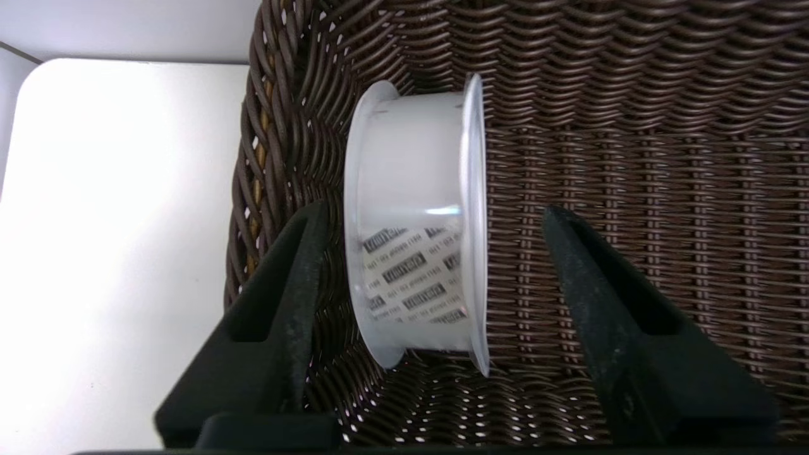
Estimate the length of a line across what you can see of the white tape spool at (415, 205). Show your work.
Real size: about 8.3 cm
Edge pixels: (413, 95), (418, 349)
Apparent size = sqrt((418 - 413)^2 + (349 - 95)^2) = 254 px
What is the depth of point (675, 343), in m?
0.07
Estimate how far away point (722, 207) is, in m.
0.20
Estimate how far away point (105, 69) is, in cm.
27.2
